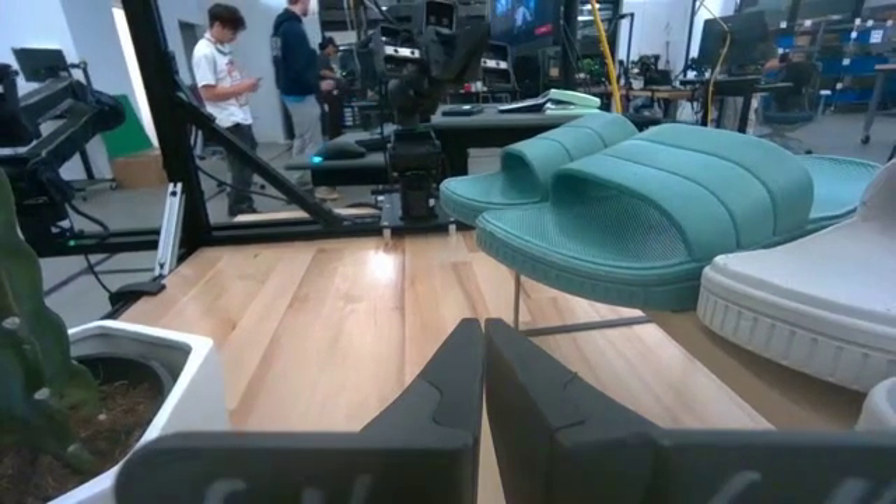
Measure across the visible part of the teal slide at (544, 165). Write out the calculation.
Real size ~ 13.5 cm
Endpoints: (442, 206), (636, 129)
Size in the image = sqrt((636 - 442)**2 + (206 - 129)**2) = 209 px
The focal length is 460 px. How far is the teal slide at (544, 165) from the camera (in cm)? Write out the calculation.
Depth = focal length * real size / size in the image = 460 * 13.5 / 209 = 29.7 cm
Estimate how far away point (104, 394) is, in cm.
20.2
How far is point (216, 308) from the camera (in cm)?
53.8
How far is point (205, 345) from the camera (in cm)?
20.4
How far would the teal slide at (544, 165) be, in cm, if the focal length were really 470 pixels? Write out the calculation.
Depth = focal length * real size / size in the image = 470 * 13.5 / 209 = 30.4 cm
